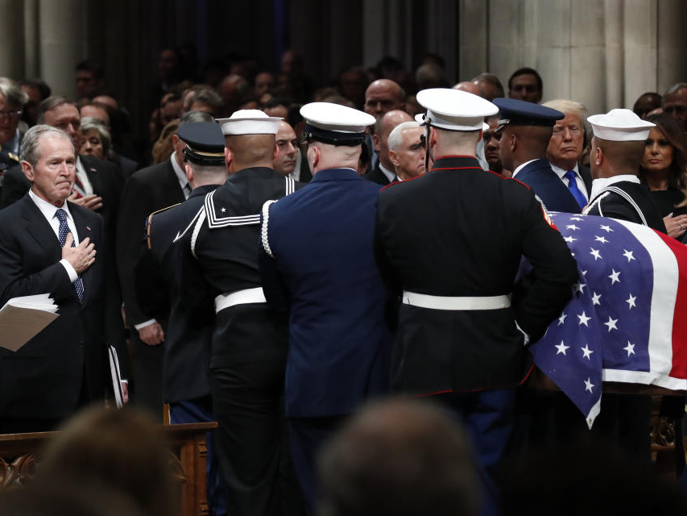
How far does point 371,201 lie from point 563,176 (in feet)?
13.2

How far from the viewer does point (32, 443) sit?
370 inches

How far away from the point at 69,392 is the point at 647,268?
294 cm

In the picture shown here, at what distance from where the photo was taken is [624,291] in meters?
9.52

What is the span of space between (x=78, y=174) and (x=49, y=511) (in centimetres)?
1198

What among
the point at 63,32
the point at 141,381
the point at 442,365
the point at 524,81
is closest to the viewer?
the point at 442,365

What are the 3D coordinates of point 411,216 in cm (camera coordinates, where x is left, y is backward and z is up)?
(-24, -880, 15)

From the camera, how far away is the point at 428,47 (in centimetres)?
4572

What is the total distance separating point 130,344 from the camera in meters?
15.8

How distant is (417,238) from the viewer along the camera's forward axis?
8773 mm

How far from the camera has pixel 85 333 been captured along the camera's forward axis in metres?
11.4

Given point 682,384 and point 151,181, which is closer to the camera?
point 682,384

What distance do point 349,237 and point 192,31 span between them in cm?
4865

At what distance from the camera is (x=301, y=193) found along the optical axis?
9.48 m

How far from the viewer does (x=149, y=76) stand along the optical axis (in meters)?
42.1

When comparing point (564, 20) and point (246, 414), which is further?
point (564, 20)

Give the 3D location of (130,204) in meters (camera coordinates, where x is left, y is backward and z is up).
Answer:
(1.23, -14.20, 0.31)

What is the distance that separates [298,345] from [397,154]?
3.71 metres

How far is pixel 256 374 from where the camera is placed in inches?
389

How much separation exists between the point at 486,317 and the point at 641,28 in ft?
37.8

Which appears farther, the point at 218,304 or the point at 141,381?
the point at 141,381

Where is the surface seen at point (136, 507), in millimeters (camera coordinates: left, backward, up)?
(324, -3826, -390)

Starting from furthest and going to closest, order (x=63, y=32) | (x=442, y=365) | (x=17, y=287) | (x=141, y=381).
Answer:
(x=63, y=32)
(x=141, y=381)
(x=17, y=287)
(x=442, y=365)
